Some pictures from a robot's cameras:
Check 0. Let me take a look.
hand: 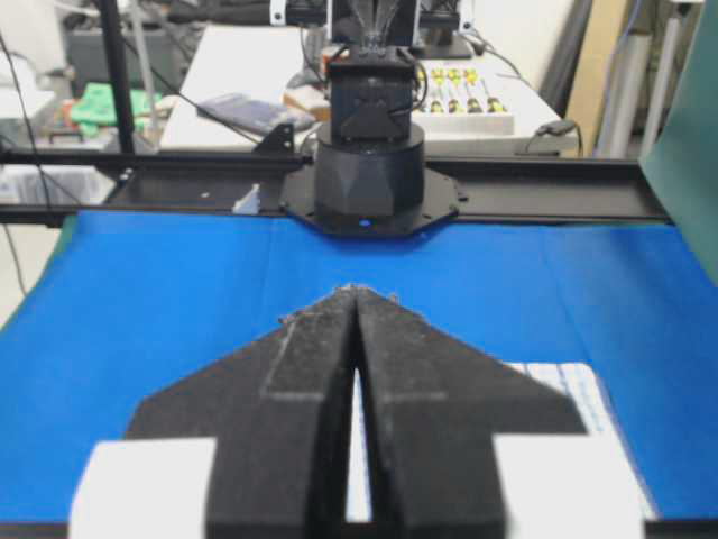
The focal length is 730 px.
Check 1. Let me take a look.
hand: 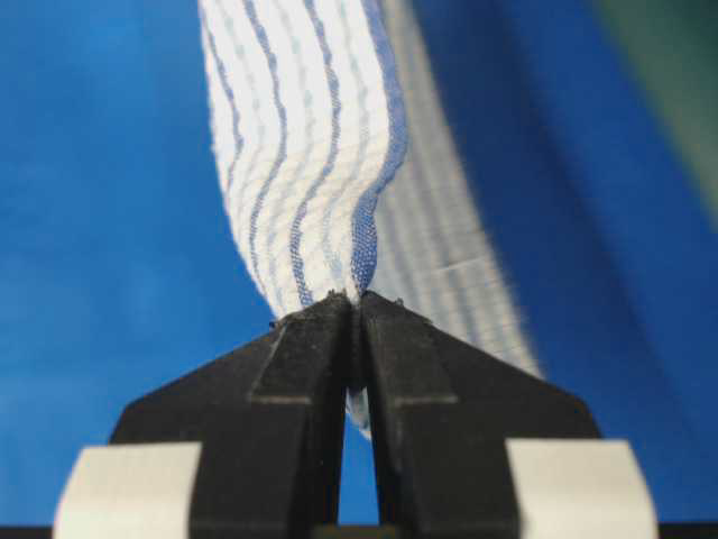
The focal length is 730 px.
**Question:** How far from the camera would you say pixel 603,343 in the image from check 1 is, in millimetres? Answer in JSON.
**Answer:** {"answer_mm": 390}

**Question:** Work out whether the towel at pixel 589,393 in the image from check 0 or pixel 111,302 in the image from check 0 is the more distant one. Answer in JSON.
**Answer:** {"answer": "pixel 111,302 in the image from check 0"}

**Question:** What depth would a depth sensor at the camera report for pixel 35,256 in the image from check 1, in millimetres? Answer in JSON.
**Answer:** {"answer_mm": 395}

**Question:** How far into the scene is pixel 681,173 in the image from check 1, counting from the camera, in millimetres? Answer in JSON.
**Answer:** {"answer_mm": 438}

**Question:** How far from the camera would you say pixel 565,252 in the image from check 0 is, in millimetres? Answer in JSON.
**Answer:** {"answer_mm": 752}

